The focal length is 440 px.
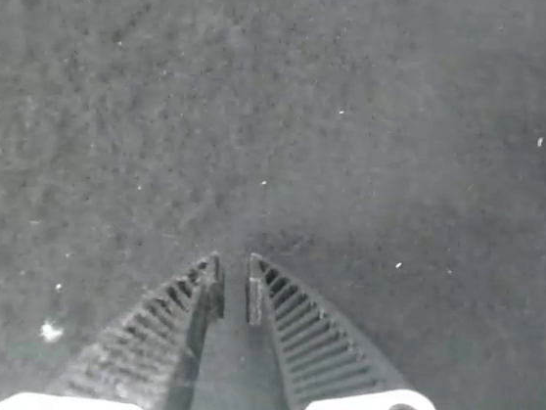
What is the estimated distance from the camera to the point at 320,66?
13.8cm

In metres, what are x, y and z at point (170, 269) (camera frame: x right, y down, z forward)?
(-0.031, 0.020, 0.134)

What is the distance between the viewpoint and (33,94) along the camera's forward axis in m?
0.137

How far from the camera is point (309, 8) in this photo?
0.140 metres

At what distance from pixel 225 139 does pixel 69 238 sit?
0.186 feet

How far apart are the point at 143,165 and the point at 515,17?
12.3cm

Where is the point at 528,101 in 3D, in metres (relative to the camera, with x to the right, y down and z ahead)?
(0.077, -0.031, 0.138)

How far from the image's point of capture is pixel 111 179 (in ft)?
0.446

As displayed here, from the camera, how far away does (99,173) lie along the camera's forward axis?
0.136 m

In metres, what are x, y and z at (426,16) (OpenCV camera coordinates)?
(0.047, -0.058, 0.140)

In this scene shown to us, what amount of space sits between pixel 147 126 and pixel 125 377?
79mm

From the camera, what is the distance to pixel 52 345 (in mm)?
133

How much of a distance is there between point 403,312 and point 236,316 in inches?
1.95

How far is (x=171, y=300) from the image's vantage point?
0.343 ft

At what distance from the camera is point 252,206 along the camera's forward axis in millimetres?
135

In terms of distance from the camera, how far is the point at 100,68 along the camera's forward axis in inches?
5.43

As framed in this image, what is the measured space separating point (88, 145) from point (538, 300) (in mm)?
143

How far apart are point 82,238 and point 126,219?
1.5 centimetres
